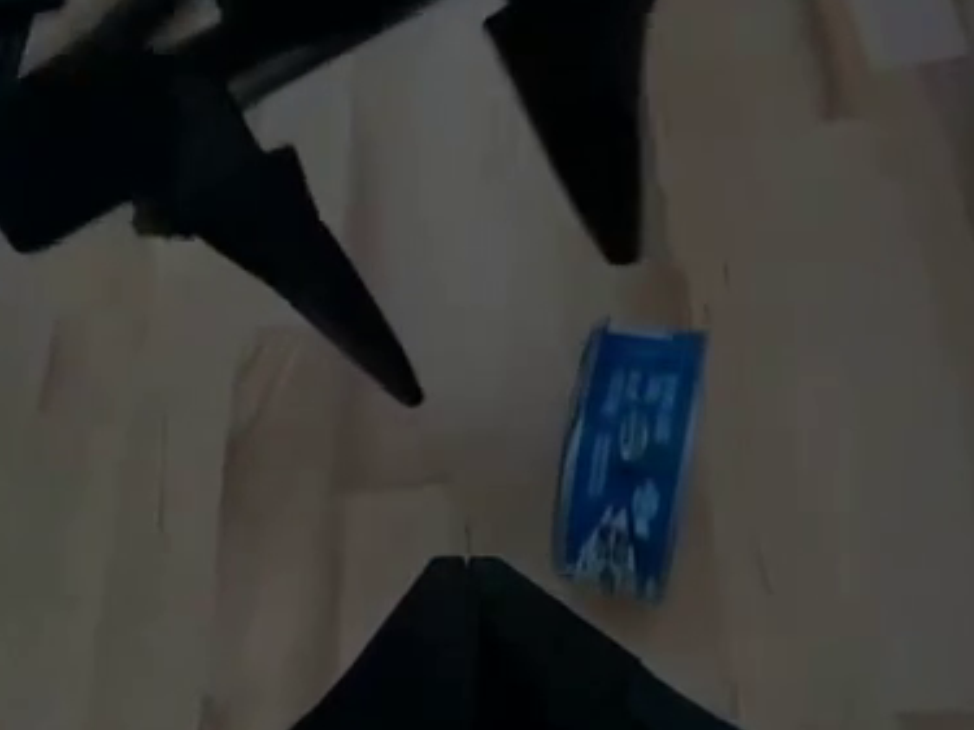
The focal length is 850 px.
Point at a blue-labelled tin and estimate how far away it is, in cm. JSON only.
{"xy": [629, 461], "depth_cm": 23.4}
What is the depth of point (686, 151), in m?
0.37
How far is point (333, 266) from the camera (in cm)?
18.7
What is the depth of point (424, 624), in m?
0.08
